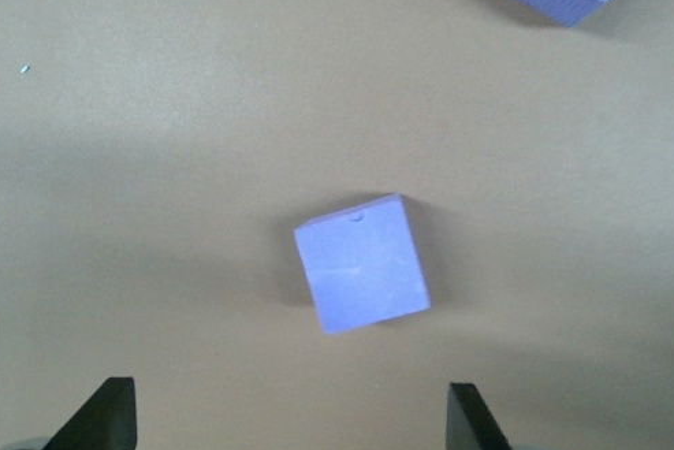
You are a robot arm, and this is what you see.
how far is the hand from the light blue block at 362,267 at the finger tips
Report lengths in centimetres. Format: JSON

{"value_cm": 12.5}

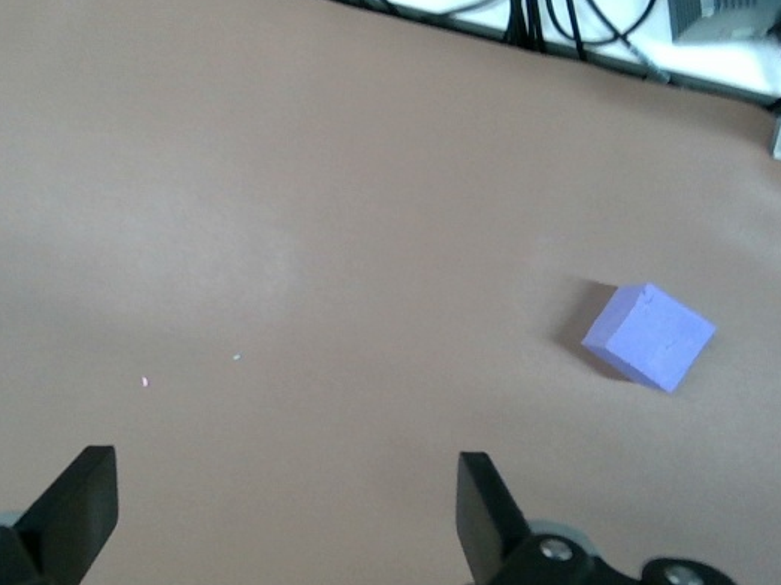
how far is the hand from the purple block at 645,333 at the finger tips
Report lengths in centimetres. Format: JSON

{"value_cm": 38.1}

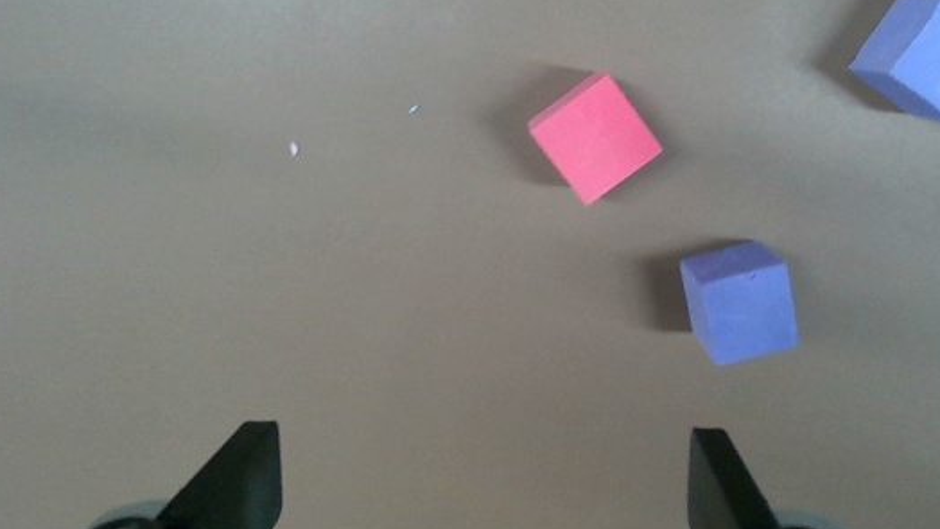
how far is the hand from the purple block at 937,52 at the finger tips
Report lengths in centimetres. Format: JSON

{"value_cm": 40.1}

